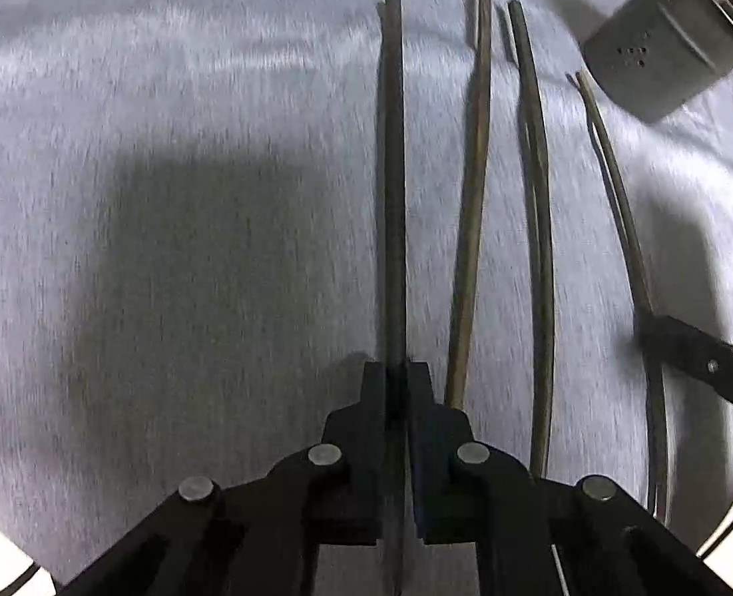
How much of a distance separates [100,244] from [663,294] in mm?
253

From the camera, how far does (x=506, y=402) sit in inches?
5.51

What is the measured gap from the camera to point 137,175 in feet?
0.401

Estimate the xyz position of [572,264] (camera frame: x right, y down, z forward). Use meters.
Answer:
(0.089, -0.014, 0.160)

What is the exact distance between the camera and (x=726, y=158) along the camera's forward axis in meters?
0.236

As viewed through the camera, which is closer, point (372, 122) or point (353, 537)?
point (353, 537)

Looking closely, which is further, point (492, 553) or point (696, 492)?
point (696, 492)

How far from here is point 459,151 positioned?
156mm

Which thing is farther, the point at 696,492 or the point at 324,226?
the point at 696,492

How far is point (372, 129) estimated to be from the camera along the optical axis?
5.83 inches

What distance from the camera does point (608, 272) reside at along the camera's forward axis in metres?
0.166

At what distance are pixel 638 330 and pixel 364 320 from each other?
0.135m

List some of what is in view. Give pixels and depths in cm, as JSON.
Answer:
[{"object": "dark chopstick", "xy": [393, 186], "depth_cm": 14.4}, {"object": "grey cloth", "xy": [122, 79], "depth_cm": 12.6}]

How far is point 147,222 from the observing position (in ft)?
0.396

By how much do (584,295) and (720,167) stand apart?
0.745ft

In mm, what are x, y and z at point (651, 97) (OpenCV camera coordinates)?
(168, -117, 177)

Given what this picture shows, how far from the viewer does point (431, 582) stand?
0.120m

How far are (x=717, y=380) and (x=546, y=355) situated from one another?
0.080m
